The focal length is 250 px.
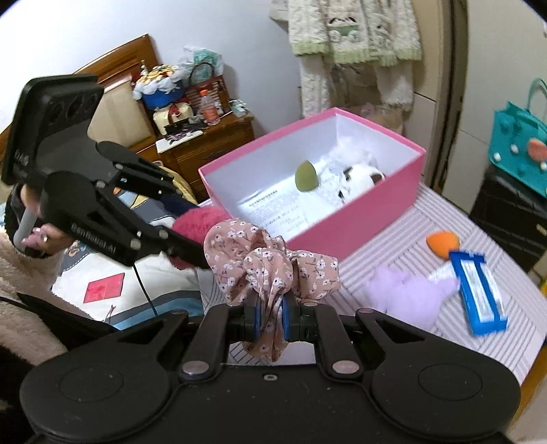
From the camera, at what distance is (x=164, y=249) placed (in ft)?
0.56

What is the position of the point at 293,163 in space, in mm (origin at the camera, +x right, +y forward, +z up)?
(45, 464, 143)

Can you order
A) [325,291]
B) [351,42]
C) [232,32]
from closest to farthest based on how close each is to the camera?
1. [325,291]
2. [351,42]
3. [232,32]

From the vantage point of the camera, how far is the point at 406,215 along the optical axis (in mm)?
383

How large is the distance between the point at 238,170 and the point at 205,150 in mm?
787

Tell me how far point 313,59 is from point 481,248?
855mm

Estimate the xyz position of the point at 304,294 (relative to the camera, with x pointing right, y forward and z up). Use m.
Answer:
(0.020, 0.145, -0.032)

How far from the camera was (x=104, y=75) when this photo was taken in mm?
891

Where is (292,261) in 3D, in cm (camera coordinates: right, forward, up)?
(1.3, 15.2, -1.3)

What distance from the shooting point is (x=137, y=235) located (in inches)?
6.10

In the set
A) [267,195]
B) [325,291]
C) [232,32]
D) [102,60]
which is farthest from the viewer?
[232,32]

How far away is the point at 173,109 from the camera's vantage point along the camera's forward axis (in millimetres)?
1039

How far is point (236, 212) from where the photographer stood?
444mm

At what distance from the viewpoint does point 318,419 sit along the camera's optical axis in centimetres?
4.0

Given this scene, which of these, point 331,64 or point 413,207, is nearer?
point 413,207

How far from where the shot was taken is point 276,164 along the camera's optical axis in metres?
0.44

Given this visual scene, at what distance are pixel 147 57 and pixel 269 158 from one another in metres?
1.11

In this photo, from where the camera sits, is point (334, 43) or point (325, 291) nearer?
point (325, 291)

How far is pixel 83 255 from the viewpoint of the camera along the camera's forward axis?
82.5cm

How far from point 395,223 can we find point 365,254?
0.08 metres

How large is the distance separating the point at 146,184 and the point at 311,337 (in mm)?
194

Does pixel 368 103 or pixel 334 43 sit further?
pixel 368 103

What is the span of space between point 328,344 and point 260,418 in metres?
0.03
